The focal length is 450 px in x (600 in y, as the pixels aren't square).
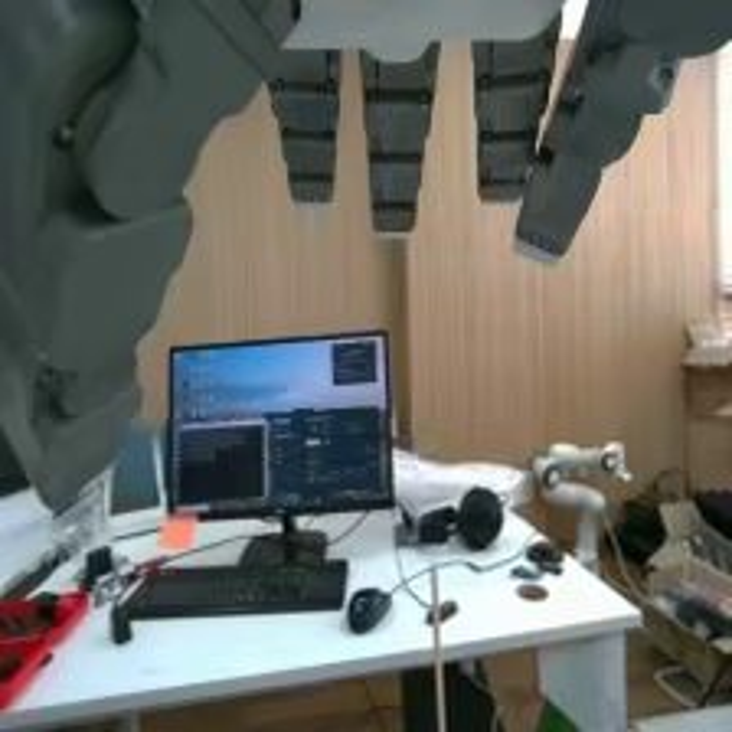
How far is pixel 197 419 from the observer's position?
1.092 meters

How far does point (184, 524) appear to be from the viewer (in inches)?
41.27

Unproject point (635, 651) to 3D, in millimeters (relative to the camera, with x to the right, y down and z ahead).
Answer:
(1230, 1007, 2062)

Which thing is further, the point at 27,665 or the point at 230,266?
the point at 230,266

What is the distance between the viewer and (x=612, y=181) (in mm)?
2871

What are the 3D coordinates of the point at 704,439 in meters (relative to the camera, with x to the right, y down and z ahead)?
(2.142, 0.363, 2.851)

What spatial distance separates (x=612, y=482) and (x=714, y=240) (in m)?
1.404

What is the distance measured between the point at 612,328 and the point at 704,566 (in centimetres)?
126.2

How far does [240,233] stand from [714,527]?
2.821 metres

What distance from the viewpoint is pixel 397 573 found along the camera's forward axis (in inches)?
38.13

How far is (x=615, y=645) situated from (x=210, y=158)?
9.117ft

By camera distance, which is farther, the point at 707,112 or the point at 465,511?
the point at 707,112

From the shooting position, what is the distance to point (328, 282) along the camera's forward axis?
9.345 feet

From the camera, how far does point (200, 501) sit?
107.1 cm

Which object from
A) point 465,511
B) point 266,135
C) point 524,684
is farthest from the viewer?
point 266,135

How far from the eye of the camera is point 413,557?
103.3 cm

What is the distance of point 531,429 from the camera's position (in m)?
2.801

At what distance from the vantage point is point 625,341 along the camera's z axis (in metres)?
2.891

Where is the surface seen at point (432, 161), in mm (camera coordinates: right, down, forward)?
(379, -932, 2725)

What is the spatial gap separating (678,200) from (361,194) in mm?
2091

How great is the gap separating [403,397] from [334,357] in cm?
172.6

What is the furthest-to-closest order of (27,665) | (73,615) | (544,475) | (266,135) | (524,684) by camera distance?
(266,135), (544,475), (524,684), (73,615), (27,665)

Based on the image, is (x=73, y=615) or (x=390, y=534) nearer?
(x=73, y=615)
